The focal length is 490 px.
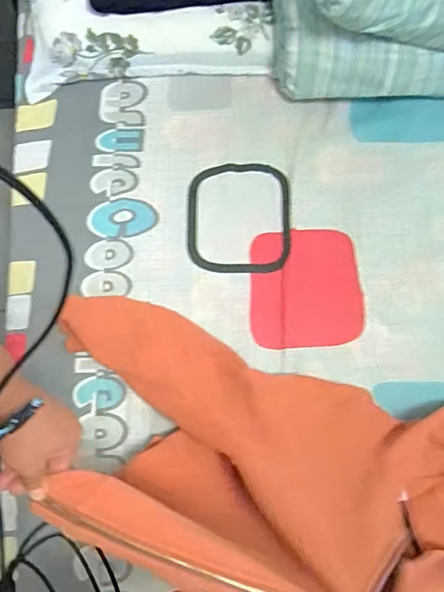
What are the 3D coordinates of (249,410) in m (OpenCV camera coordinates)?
(0.034, 0.159, 0.705)

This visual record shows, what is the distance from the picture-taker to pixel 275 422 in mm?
698

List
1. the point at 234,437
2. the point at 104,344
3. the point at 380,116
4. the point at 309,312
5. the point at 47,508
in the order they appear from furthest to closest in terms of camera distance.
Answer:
the point at 380,116 → the point at 309,312 → the point at 104,344 → the point at 234,437 → the point at 47,508

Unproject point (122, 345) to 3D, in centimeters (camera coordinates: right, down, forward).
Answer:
(-15.9, 7.7, 74.9)

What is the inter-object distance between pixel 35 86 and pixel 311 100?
503 mm

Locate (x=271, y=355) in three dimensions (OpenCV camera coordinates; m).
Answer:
(0.072, 0.092, 0.791)

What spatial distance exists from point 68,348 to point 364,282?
1.644 ft

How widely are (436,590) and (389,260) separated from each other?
470mm

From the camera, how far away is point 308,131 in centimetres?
89.9

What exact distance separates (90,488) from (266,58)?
78.0 cm

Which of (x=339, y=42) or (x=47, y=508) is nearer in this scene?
(x=47, y=508)

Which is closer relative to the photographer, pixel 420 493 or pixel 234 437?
pixel 234 437

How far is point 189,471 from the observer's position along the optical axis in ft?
2.220

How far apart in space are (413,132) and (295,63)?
253 millimetres

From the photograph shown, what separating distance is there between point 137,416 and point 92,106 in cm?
55.4

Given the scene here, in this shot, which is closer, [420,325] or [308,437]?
[308,437]

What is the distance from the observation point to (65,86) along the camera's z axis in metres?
0.849

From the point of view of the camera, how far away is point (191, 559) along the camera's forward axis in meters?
0.426

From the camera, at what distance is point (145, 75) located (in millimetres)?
865

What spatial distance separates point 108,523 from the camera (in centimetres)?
42.8

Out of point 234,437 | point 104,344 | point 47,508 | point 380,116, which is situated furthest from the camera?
point 380,116

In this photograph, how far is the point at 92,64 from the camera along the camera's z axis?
2.743 feet

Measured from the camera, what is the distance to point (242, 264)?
814 millimetres
